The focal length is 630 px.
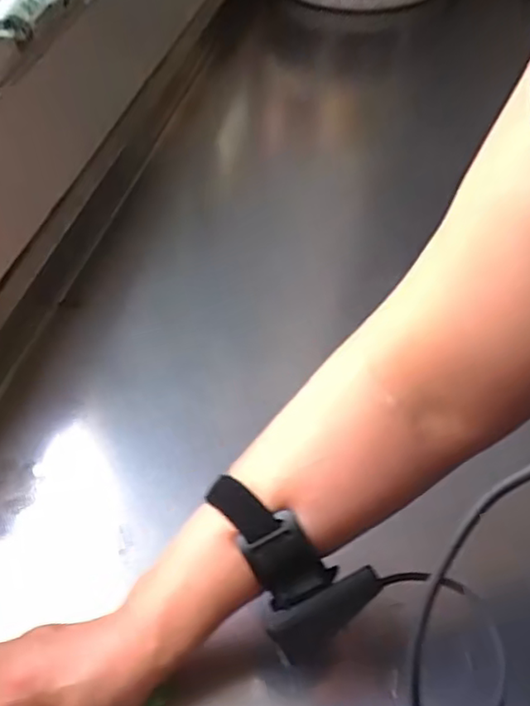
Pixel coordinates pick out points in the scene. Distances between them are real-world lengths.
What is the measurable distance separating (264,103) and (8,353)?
0.804 m

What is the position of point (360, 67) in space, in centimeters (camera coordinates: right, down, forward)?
(15.4, -48.3, 134.9)

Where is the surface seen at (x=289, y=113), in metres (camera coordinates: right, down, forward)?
(0.027, -0.392, 1.267)

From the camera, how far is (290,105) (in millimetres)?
1256

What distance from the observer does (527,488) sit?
0.594m

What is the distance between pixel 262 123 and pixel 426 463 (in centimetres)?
99.0

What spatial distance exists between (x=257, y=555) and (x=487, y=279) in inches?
6.62

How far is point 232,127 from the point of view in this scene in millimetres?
1154

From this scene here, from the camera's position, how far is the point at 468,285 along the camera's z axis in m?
0.282

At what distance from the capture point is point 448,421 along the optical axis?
0.329 meters

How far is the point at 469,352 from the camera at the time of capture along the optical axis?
11.63 inches

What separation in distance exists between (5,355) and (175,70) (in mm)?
545

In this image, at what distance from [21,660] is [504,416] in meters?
0.286

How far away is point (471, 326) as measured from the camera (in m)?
0.289

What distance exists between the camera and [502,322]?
28.2 centimetres

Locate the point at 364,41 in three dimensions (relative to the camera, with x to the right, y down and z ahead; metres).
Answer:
(0.156, -0.512, 1.322)

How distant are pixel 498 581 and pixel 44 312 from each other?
0.487 meters

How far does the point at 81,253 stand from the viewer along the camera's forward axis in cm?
68.5
